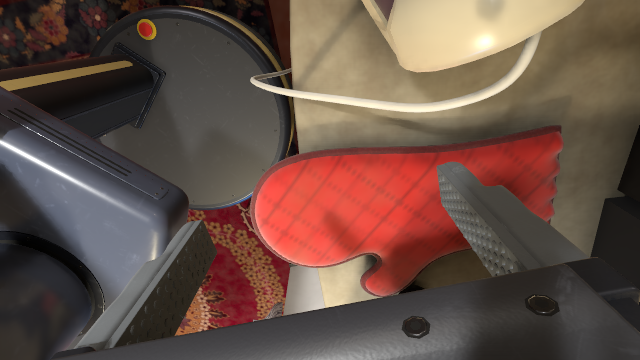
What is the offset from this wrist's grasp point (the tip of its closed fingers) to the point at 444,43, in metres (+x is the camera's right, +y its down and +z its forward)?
(0.068, -0.090, 0.025)

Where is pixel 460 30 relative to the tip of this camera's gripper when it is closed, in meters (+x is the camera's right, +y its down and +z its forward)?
(0.073, -0.092, 0.015)

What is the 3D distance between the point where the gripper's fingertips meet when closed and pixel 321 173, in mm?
149

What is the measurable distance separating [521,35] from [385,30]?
0.362 ft

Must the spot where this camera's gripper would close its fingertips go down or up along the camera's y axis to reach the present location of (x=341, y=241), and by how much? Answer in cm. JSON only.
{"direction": "down", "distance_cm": 4.8}

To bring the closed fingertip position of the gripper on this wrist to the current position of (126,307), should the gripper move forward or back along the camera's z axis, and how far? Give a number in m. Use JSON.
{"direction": "back", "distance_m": 0.049}

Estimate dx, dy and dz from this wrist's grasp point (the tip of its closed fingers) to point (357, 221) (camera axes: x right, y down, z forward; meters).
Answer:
(0.037, 0.026, 0.168)

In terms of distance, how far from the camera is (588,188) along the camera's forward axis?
33.4 centimetres

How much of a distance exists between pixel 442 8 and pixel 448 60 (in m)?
0.03

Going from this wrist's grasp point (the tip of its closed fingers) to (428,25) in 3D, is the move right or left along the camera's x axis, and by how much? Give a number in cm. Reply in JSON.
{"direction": "right", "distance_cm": 6.0}

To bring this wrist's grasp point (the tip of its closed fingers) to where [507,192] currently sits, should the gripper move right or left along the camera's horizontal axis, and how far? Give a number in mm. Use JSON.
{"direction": "right", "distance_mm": 63}

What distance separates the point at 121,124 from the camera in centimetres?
81.8

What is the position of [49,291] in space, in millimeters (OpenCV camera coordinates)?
(-276, 114, 337)

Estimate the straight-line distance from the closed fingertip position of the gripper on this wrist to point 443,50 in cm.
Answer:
11.4

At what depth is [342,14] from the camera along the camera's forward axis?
0.27 m

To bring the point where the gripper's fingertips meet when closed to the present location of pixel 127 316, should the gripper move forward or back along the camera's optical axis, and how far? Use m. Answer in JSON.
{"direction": "back", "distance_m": 0.052}

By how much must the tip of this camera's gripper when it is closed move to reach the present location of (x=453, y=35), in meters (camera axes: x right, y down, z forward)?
(0.071, -0.091, 0.019)

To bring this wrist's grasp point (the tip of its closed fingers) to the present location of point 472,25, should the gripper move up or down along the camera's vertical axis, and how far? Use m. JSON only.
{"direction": "up", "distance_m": 0.093}

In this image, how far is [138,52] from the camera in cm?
84.8

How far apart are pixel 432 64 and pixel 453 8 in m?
0.03
